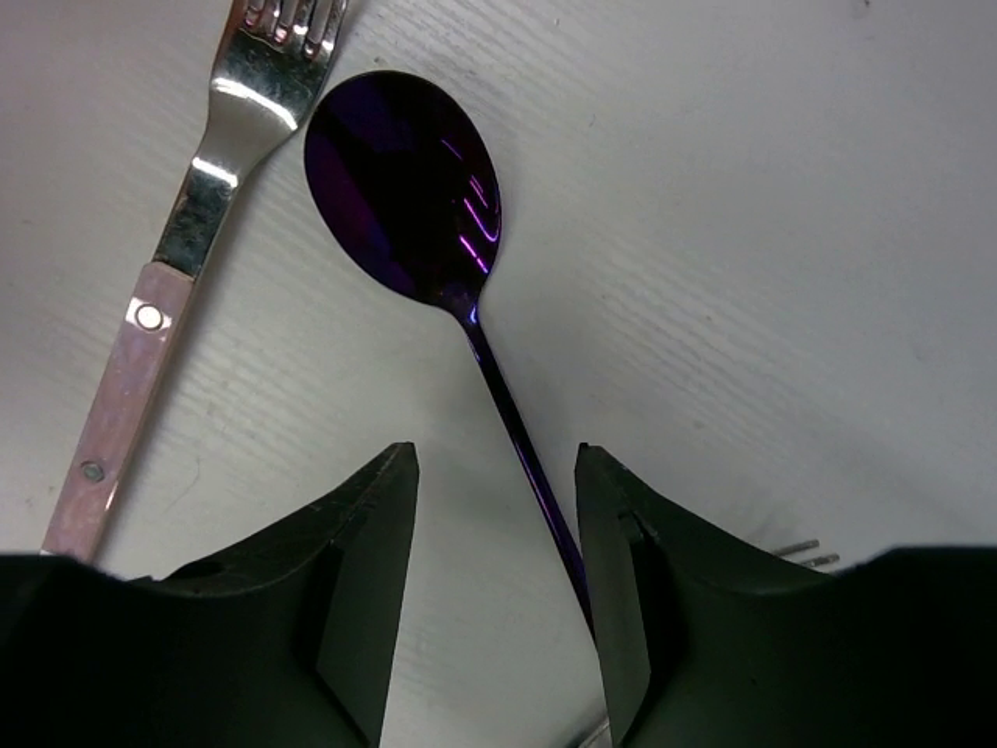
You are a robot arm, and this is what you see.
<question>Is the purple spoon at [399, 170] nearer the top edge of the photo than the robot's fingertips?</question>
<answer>yes</answer>
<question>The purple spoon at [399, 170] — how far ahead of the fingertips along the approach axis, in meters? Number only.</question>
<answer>0.039</answer>
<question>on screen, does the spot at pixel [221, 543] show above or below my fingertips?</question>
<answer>below</answer>
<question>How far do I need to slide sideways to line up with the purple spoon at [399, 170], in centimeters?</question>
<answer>left: 2.1</answer>
